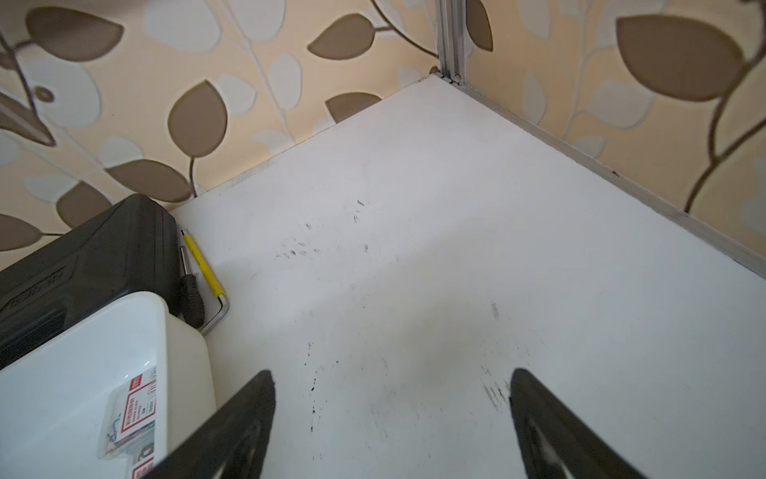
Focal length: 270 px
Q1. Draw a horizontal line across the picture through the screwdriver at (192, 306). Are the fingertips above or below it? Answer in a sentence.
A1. In the picture, the fingertips are below the screwdriver at (192, 306).

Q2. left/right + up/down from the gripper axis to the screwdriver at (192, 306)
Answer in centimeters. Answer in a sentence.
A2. Move the gripper 22 cm to the left and 11 cm down.

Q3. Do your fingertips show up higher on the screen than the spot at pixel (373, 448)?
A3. Yes.

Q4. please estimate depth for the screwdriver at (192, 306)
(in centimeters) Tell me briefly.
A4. 29 cm, roughly.

